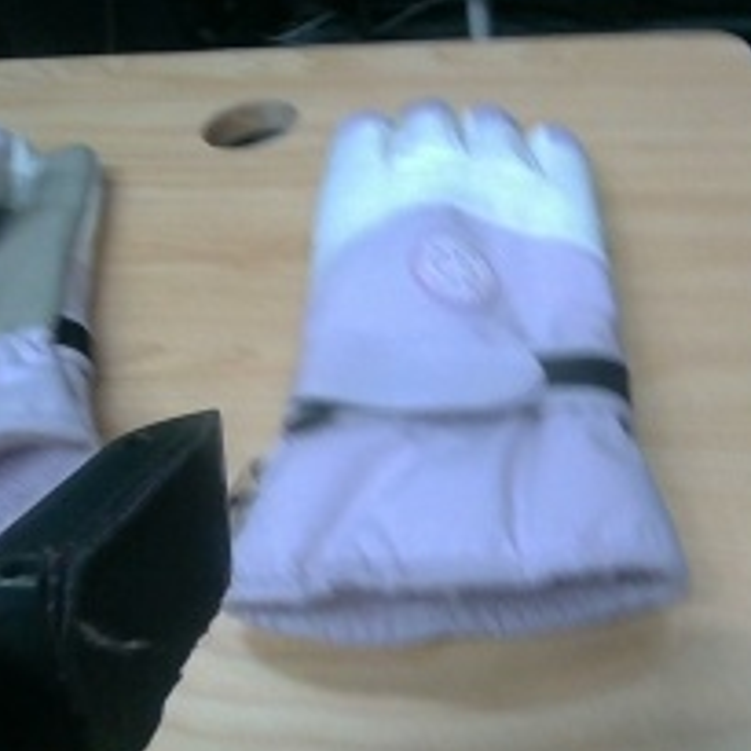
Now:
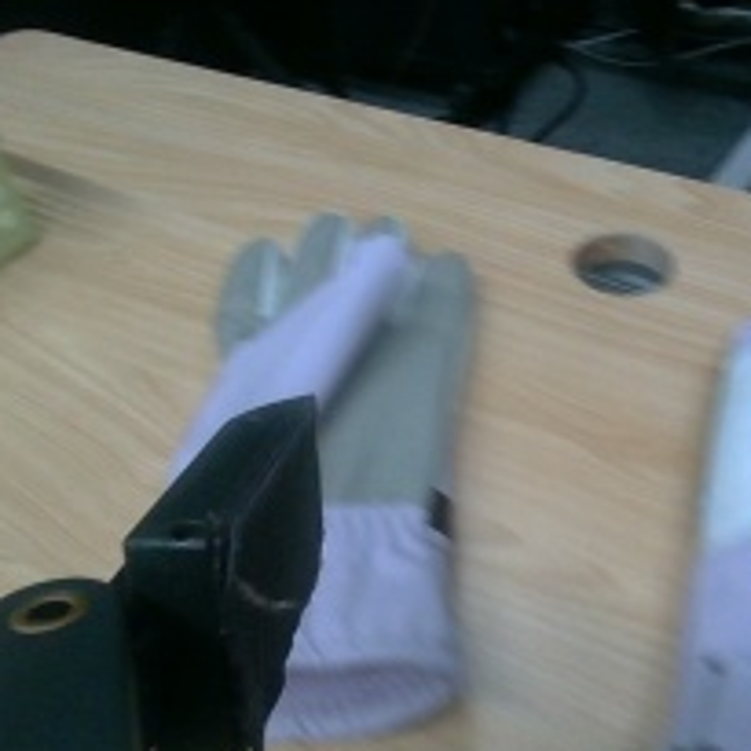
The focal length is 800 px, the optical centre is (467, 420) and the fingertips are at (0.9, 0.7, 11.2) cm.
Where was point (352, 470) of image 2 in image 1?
out of view
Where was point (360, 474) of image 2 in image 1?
out of view
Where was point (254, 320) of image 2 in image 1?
out of view
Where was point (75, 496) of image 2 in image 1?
out of view
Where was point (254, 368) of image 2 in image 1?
out of view
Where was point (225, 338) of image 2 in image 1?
out of view
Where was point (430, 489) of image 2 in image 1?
[54, 315]
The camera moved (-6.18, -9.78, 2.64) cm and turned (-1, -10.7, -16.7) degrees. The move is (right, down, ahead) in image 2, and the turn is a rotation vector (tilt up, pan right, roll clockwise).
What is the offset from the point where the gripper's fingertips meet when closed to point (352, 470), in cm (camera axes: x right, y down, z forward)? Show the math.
Match in image 1: out of view, so can't triangulate
Depth by eye ~ 27.7 cm
Right of the camera = (x - centre x) * depth / focal length = (352 - 467) * 27.7 / 800 = -4.0 cm
Down from the camera = (y - centre y) * depth / focal length = (470 - 420) * 27.7 / 800 = 1.7 cm
From the fingertips = (right, down, depth) - fingertips = (-4.0, 1.7, 27.7) - (0.9, 0.7, 11.2) = (-4.9, 1.0, 16.5) cm
Would closing now pinch that exact spot? no
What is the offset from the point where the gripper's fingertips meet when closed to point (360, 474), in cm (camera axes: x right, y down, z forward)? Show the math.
Match in image 1: out of view, so can't triangulate
Depth by eye ~ 27.5 cm
Right of the camera = (x - centre x) * depth / focal length = (360 - 467) * 27.5 / 800 = -3.7 cm
Down from the camera = (y - centre y) * depth / focal length = (474 - 420) * 27.5 / 800 = 1.9 cm
From the fingertips = (right, down, depth) - fingertips = (-3.7, 1.9, 27.5) - (0.9, 0.7, 11.2) = (-4.6, 1.2, 16.3) cm
Would closing now pinch that exact spot? no
